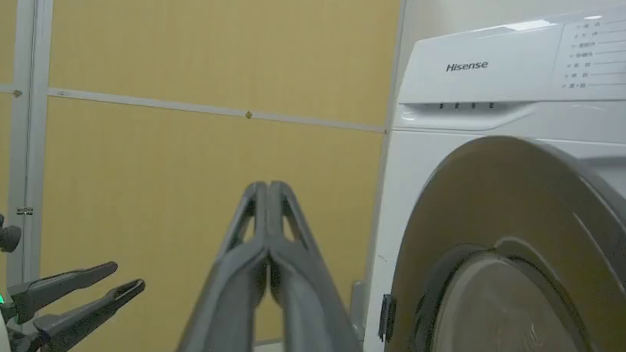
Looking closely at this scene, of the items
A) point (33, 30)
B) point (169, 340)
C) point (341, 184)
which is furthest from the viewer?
point (341, 184)

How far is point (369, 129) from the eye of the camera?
124.3cm

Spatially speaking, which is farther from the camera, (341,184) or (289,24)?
(341,184)

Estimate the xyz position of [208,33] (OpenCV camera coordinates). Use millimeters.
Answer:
(-260, -355, 908)

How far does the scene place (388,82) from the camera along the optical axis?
1245 mm

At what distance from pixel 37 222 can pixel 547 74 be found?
961 mm

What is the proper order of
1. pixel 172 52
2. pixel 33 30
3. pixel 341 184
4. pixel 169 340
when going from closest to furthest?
pixel 33 30
pixel 172 52
pixel 169 340
pixel 341 184

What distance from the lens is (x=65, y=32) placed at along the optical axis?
2.422 ft

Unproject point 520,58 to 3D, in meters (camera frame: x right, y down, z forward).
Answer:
(0.233, -0.133, 0.452)

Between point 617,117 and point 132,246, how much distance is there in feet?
3.100

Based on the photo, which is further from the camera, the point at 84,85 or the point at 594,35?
the point at 84,85

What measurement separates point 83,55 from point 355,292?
1.098m

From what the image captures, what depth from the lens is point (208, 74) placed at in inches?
36.55

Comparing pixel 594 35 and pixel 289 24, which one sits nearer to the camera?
pixel 594 35

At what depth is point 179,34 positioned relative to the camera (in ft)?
2.858

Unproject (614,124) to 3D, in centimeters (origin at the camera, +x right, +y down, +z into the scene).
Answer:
(27.9, -4.8, 37.9)

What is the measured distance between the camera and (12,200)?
0.734 metres

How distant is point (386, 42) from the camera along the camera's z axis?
1207 mm

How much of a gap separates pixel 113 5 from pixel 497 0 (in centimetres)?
88.8

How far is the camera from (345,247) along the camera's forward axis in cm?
129.5

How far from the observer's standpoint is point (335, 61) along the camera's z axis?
112.3 cm

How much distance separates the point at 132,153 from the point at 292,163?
45.5 cm

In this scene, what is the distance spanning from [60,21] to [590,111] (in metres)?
0.913
